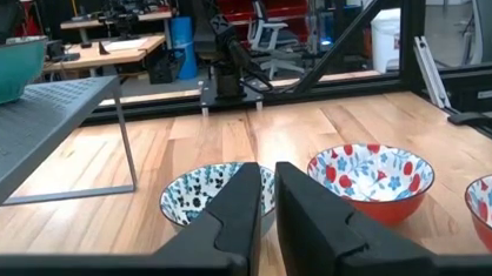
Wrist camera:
The distance from the gripper fingertips to the red-flowered mini bowl at (377,175) is what?
approx. 35.2 cm

